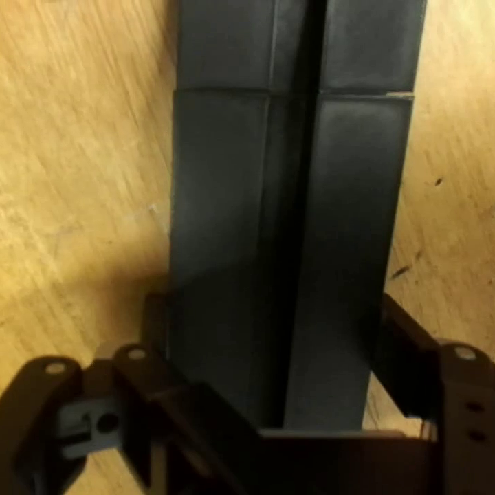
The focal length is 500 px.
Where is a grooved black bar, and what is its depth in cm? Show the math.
Location: (360, 135)
Edge pixels: (302, 257), (385, 268)
Span in pixels = √((385 − 302)² + (268 − 257)²) = 84 px
Actual span ≈ 2.4 cm
Distance = focal length × actual span / span in pixels = 500 × 2.4 / 84 = 14.3 cm
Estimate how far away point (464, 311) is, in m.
0.169
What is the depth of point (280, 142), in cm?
14.2
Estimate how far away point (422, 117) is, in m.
0.150
